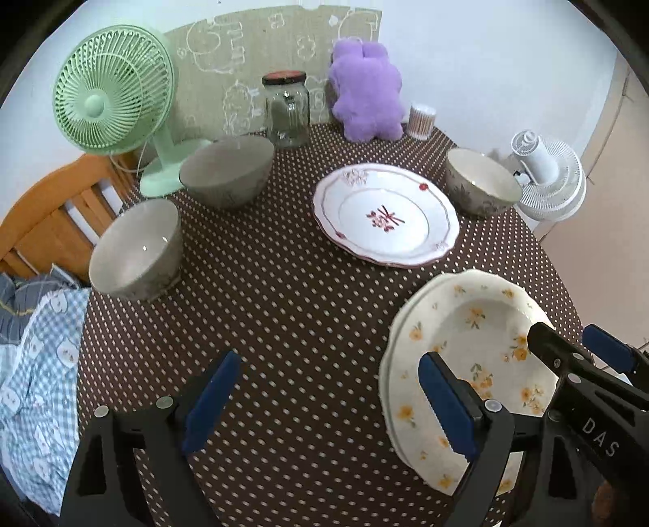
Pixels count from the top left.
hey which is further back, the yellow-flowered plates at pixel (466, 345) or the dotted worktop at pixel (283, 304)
dotted worktop
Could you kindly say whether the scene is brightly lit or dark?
The scene is fairly brightly lit, so the objects on the table are easy to see.
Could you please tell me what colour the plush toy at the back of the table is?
The plush toy is purple.
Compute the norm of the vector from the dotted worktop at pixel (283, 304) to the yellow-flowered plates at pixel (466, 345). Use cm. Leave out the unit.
17.7
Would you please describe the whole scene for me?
A table with a dark brown, white-dotted covering holds several bowls and floral plates, with a glass jar, a soft toy and a green fan towards the back. A white fan stands to the right, and a wooden headboard or chair back with blue checked fabric is on the left. Dark gripper parts with blue pads reach in from the bottom of the picture.
